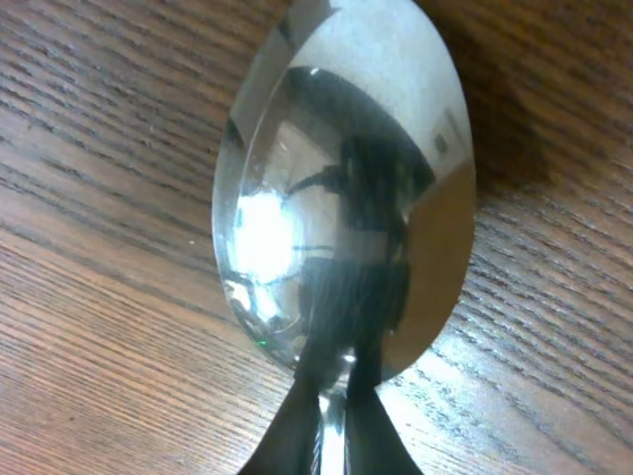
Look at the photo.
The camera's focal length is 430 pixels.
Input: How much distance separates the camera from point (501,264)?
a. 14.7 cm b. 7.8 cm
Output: b
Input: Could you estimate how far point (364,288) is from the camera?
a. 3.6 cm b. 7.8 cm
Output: b
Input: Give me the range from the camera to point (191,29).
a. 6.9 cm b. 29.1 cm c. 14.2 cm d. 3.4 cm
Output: a
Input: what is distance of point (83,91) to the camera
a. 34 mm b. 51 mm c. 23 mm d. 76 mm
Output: d
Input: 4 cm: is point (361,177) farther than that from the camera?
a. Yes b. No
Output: a
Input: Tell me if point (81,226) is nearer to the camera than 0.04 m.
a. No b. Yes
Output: a
